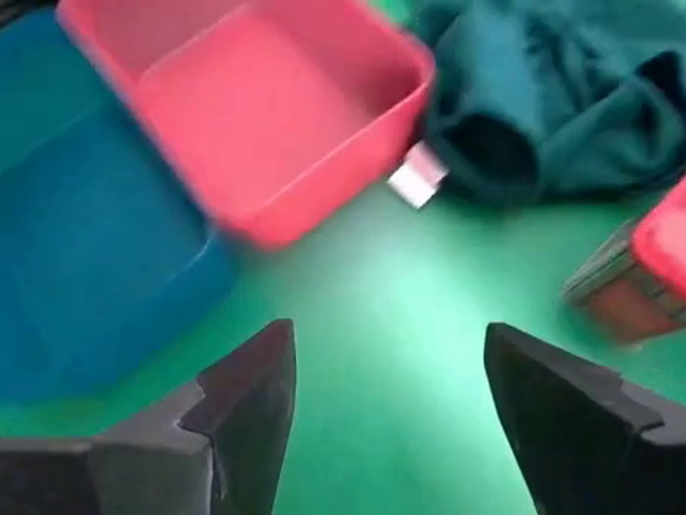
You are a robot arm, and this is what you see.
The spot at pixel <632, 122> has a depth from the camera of 0.238 m.
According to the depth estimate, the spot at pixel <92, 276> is 0.278 m from the camera.
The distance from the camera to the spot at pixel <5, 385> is 0.213 m.
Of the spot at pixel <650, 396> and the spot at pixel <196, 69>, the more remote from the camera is the spot at pixel <196, 69>.
